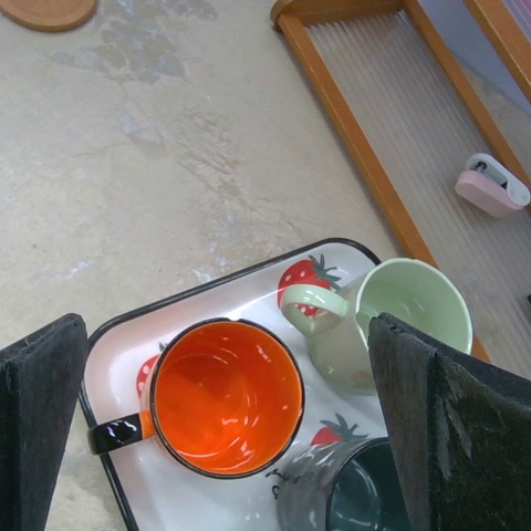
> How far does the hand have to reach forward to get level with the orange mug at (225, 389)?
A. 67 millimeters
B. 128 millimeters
A.
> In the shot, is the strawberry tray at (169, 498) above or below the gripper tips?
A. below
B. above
A.
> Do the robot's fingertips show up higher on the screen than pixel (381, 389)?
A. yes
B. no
A.
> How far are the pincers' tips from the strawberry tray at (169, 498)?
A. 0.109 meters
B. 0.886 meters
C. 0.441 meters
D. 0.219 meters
D.
